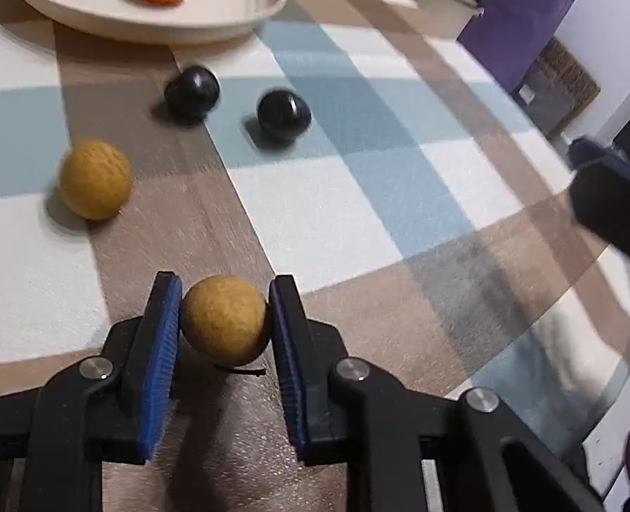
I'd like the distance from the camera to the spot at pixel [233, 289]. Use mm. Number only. 117
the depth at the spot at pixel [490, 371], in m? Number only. 0.191
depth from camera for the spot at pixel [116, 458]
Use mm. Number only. 69
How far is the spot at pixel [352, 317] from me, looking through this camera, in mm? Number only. 173
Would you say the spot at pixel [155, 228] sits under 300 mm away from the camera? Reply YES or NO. YES
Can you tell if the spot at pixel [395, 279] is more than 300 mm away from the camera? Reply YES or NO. NO
